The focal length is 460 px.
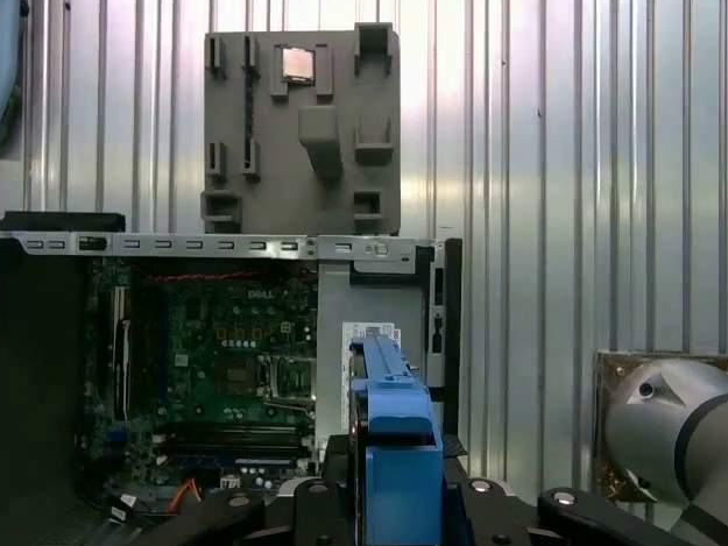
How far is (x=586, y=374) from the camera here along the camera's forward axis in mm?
498

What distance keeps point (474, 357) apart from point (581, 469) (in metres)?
0.169

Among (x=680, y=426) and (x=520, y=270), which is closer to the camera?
(x=680, y=426)

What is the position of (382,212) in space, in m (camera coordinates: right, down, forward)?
(0.018, -0.059, 0.456)

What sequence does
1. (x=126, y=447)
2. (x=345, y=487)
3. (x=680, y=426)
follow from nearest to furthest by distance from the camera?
(x=345, y=487), (x=680, y=426), (x=126, y=447)

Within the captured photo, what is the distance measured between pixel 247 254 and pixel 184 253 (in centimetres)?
4.4

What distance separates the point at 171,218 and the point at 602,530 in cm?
49.1

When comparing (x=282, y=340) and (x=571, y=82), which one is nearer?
(x=282, y=340)

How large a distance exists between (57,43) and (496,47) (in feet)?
1.578

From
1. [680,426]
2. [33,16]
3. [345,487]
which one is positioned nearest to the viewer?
[345,487]

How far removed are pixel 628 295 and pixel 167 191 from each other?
51.3 cm

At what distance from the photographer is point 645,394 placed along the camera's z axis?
457 mm

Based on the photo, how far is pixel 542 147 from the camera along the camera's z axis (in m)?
0.505

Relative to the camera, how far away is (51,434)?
16.30 inches

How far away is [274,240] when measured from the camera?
1.062ft

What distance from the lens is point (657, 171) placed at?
0.505 meters

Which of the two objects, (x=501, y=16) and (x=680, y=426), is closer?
(x=680, y=426)

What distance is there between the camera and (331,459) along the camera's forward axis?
0.446ft

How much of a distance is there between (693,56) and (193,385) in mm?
647

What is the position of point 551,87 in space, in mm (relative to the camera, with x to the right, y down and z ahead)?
(205, -203, 506)

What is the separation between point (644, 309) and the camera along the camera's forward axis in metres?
0.500

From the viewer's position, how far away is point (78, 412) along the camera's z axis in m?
0.462

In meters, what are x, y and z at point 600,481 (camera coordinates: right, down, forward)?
(0.253, 0.223, 0.489)
